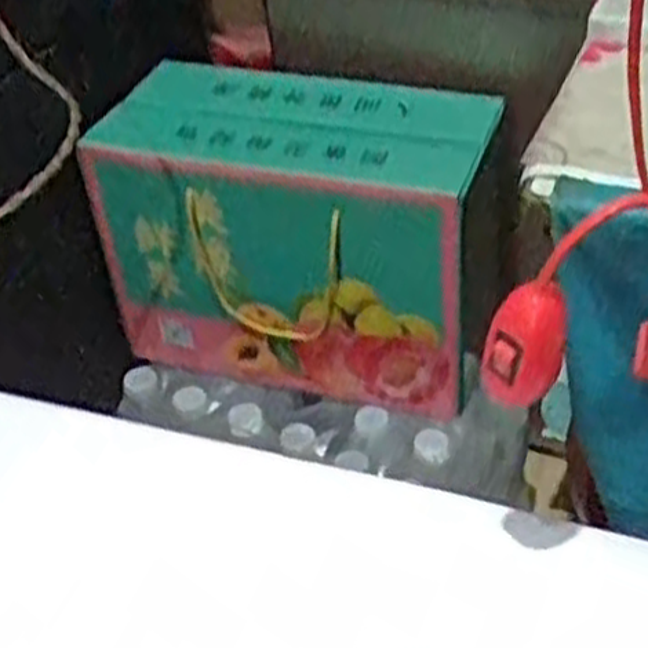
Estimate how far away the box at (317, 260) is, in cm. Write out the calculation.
Endpoints: (95, 227), (500, 227)
Actual size ≈ 35.7 cm
Size in pixels = 500 − 95 = 405 px
Focal length ≈ 1060 px
Distance from the camera = focal length × actual size / size in pixels = 1060 × 35.7 / 405 = 93.4 cm
